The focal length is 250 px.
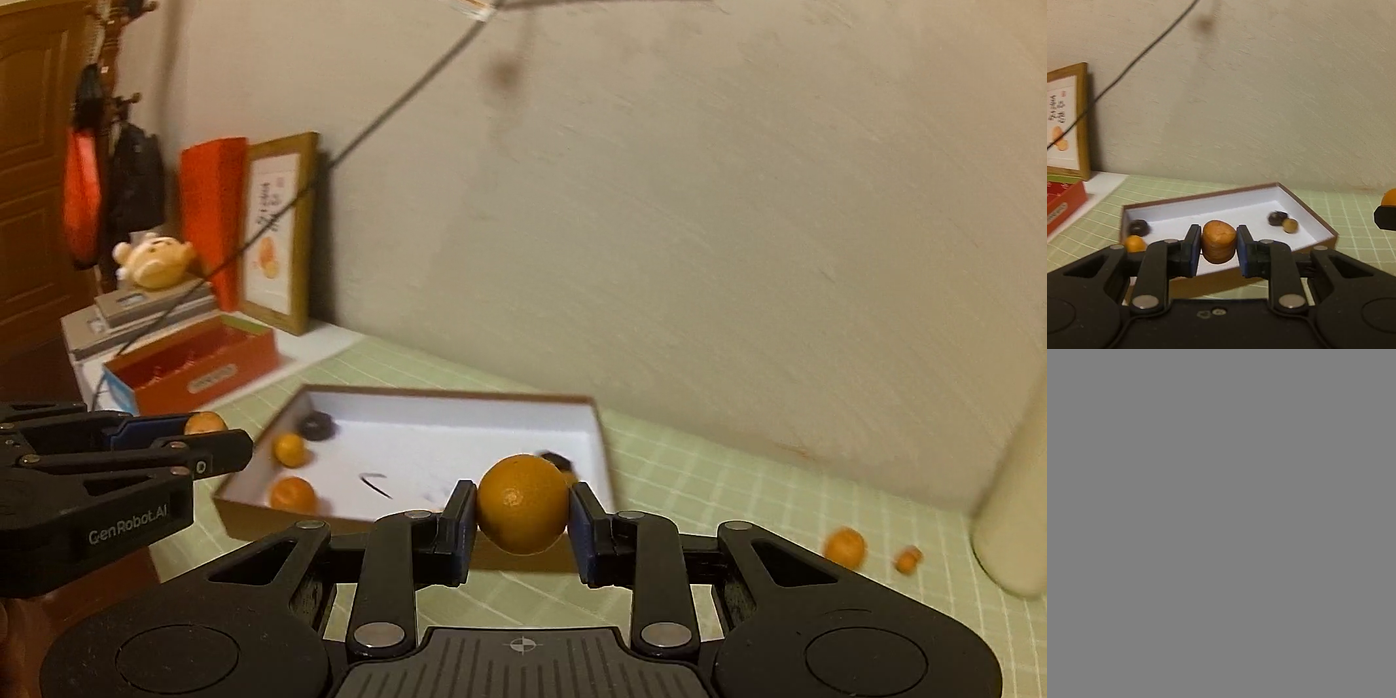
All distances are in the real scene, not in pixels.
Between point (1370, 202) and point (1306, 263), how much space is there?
0.55 meters

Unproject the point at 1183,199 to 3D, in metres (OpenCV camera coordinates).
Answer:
(-0.076, 0.049, 0.485)

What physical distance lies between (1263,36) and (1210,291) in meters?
0.52

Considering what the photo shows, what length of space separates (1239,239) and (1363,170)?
1.837 feet

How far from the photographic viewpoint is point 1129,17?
541 mm

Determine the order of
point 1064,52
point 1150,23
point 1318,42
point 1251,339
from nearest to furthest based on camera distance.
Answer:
point 1251,339 < point 1318,42 < point 1150,23 < point 1064,52

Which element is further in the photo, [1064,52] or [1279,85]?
[1064,52]

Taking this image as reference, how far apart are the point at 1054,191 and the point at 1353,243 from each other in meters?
0.73

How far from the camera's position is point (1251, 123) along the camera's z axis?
0.59 metres

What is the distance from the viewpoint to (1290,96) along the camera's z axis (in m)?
0.54

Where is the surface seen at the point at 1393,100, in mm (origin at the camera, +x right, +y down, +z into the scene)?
(415, -176, 475)

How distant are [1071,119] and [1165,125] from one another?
0.983ft

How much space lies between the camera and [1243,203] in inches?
20.81

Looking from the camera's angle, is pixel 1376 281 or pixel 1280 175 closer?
pixel 1376 281

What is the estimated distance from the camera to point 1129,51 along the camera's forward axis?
0.58 m

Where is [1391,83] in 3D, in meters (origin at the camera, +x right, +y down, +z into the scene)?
(0.405, -0.214, 0.461)

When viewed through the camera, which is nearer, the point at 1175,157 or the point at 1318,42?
the point at 1318,42

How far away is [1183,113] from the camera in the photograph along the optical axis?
61.7 centimetres

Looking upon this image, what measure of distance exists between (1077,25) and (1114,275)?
81.9 centimetres

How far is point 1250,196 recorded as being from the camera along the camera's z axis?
20.80 inches

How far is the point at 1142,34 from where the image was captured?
554 millimetres

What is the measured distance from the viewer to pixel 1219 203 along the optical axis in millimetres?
512

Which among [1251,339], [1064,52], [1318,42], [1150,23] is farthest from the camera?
[1064,52]
